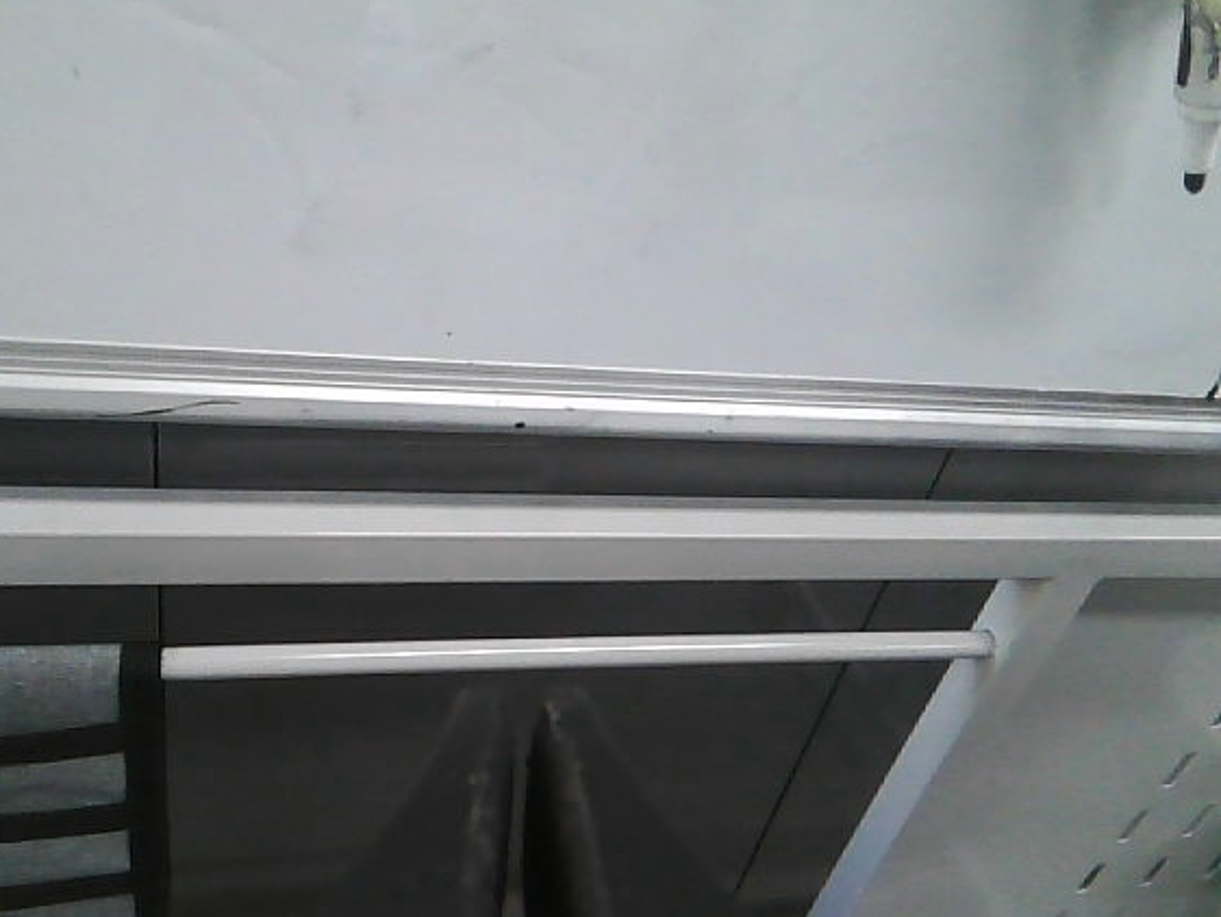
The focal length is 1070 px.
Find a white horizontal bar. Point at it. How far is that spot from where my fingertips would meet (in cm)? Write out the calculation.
Where the fingertips would meet: at (523, 767), depth ≈ 11.6 cm
White horizontal bar: at (568, 657), depth ≈ 35.5 cm
Ahead = object depth - fingertip depth = 35.5 - 11.6 = 23.9 cm
Right of the fingertips ≈ 1.4 cm
Down from the fingertips ≈ 3.2 cm
Total distance = √(ahead² + right² + down²) = √(23.9² + 1.4² + 3.2²) = 24.2 cm
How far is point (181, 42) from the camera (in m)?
0.219
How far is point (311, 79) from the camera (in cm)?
22.8
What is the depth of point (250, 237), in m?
0.247
